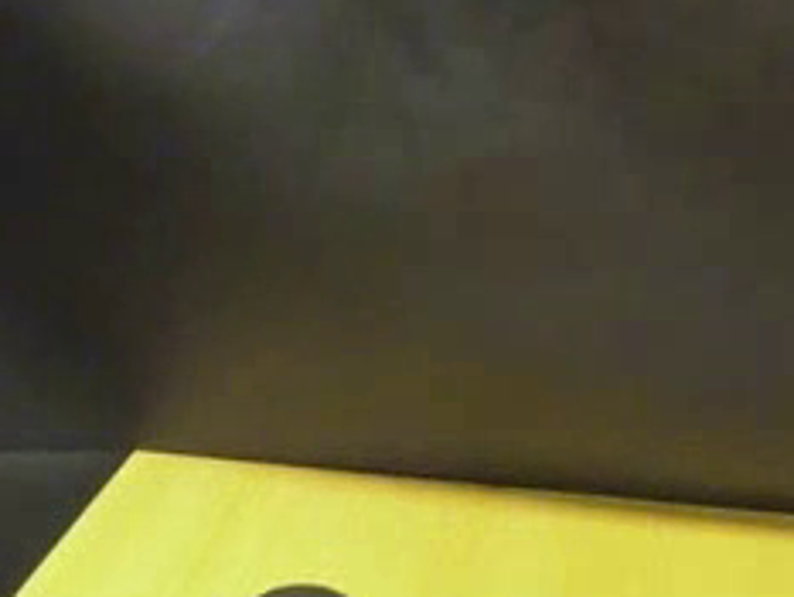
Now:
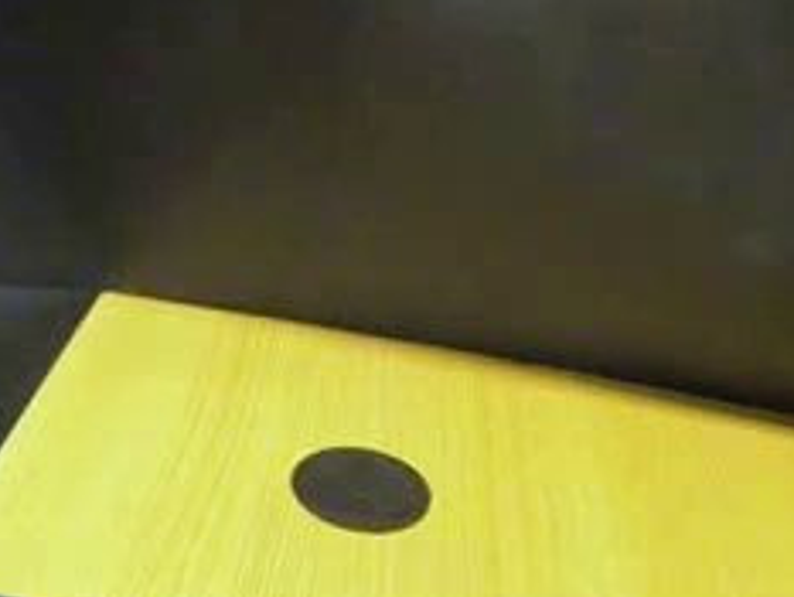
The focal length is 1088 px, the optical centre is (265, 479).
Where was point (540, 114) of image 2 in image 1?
[436, 268]
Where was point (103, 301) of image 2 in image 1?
[131, 463]
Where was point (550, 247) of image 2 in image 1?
[481, 385]
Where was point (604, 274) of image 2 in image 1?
[539, 404]
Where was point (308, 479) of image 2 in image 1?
out of view
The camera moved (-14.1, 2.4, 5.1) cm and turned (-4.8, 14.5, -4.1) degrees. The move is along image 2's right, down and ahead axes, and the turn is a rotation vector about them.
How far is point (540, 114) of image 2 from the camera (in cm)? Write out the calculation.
In image 1: (436, 268)
Lens distortion: too large to triangulate
Depth by eye ≈ 39.6 cm
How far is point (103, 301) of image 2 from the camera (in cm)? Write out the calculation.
In image 1: (131, 463)
Lens distortion: too large to triangulate
Depth by eye ≈ 48.5 cm
